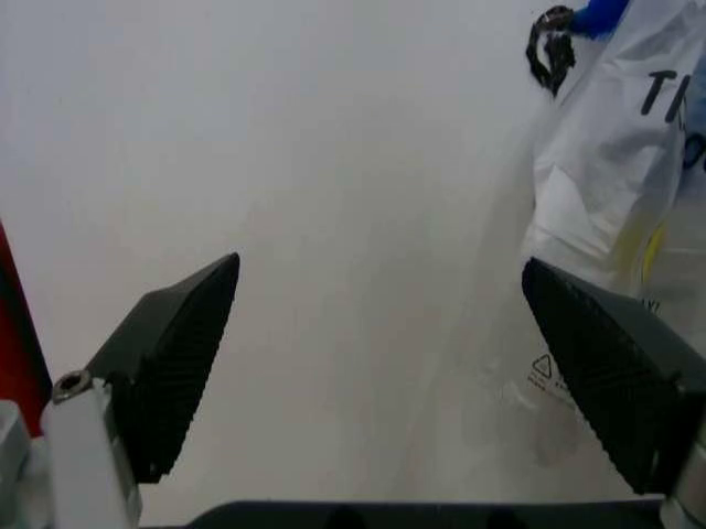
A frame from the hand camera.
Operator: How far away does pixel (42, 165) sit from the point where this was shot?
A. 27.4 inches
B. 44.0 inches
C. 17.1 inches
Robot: C.
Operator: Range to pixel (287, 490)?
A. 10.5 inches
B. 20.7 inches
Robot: B.
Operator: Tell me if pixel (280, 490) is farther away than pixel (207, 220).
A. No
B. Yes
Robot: B.
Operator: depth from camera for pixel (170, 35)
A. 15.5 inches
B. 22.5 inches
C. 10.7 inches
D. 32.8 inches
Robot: A.
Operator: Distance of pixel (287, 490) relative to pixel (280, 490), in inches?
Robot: 0.4 inches.
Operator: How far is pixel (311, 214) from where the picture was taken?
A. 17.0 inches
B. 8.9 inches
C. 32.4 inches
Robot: A.
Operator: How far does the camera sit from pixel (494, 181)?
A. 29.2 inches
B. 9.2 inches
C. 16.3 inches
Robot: C.
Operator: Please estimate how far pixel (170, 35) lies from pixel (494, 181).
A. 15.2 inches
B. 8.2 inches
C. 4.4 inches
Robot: A.
